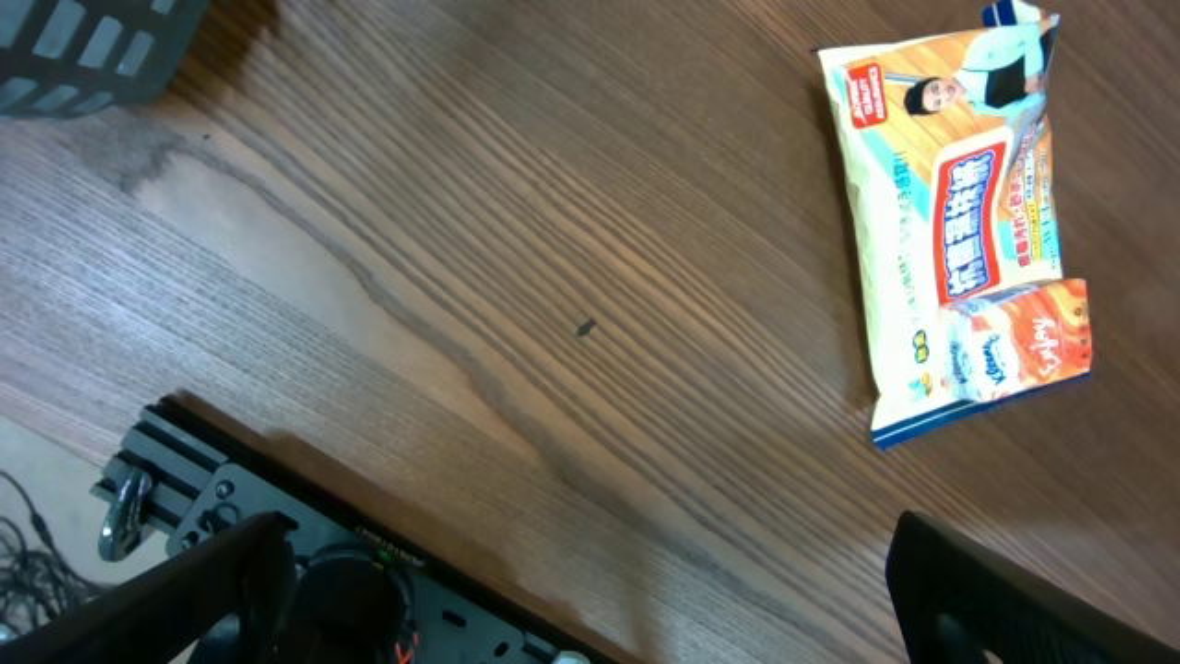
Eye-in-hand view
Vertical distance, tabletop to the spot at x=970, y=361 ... 0.042 metres
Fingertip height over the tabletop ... 0.249 metres
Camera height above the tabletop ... 0.335 metres
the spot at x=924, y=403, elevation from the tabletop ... 0.024 metres
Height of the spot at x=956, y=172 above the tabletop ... 0.039 metres
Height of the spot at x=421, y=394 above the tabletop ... 0.000 metres
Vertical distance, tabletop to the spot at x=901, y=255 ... 0.035 metres
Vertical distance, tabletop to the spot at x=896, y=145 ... 0.044 metres
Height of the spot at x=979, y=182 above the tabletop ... 0.034 metres
